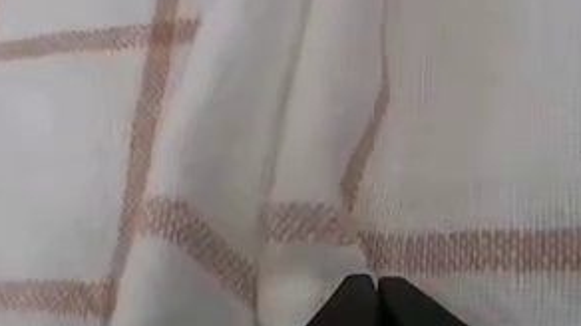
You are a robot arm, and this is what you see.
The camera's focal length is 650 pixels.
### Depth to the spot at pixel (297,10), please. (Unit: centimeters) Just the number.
12.9

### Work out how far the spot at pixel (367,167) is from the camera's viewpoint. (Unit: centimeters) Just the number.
12.3

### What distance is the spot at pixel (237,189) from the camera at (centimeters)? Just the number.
11.8

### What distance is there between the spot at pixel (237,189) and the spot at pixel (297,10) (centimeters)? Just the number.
3.8

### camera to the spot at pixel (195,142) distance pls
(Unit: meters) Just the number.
0.117

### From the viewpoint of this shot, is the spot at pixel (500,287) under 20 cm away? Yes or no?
Yes.

